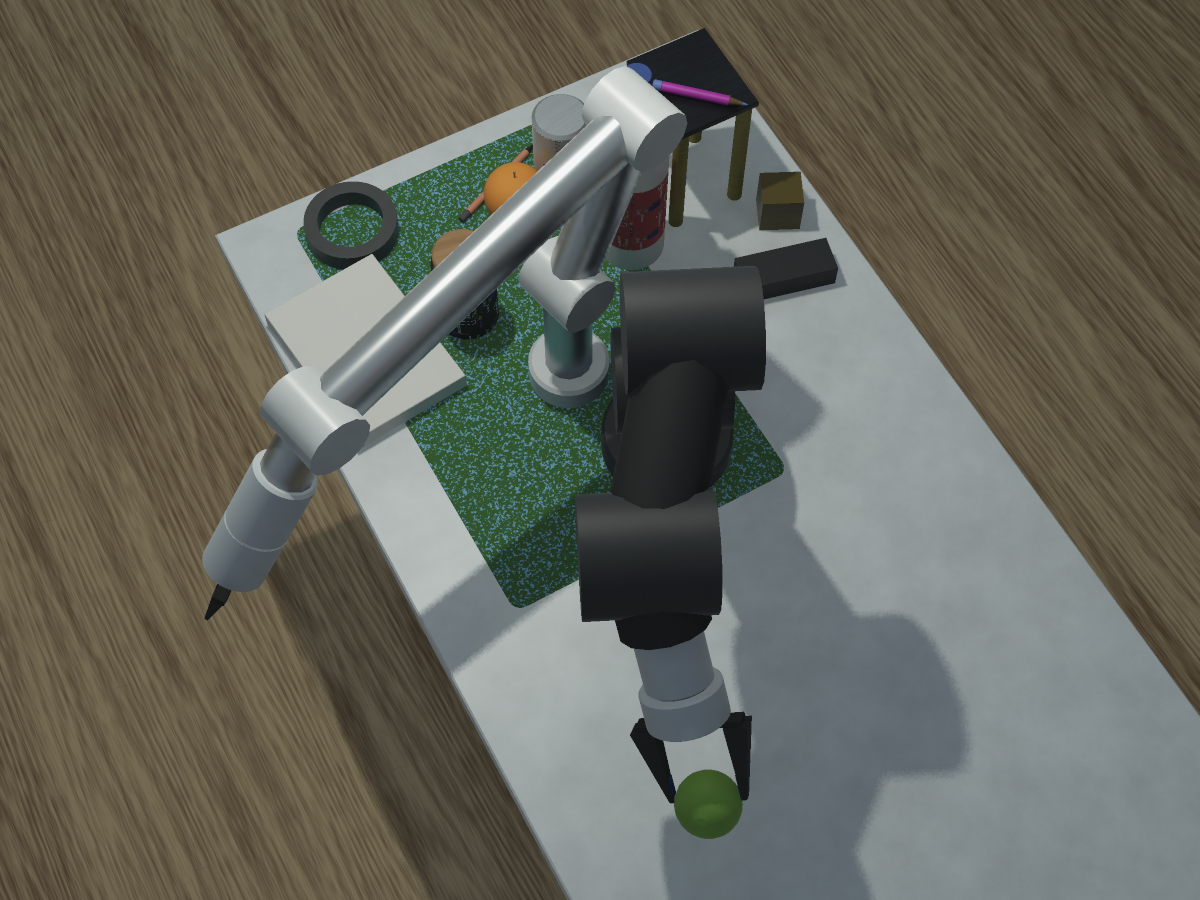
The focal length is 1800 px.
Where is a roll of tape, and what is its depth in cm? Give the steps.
Location: (345, 198)
Opposite edges: (306, 234), (396, 213)
Span in the image = sqrt((396 - 306)^2 + (234 - 213)^2) = 92 px
Real span: about 10.6 cm
Distance from the camera = focal length * real span / span in the image = 1800 * 10.6 / 92 = 207.4 cm
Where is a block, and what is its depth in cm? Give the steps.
Location: (793, 267)
Opposite edges: (781, 248), (791, 292)
Span in the image = sqrt((791 - 781)^2 + (292 - 248)^2) = 45 px
Real span: about 5.2 cm
Distance from the camera = focal length * real span / span in the image = 1800 * 5.2 / 45 = 208.0 cm
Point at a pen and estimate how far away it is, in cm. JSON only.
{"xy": [695, 93], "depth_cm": 196.0}
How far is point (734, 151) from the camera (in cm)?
204.5
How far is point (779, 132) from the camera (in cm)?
318.6
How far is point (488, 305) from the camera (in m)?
1.986
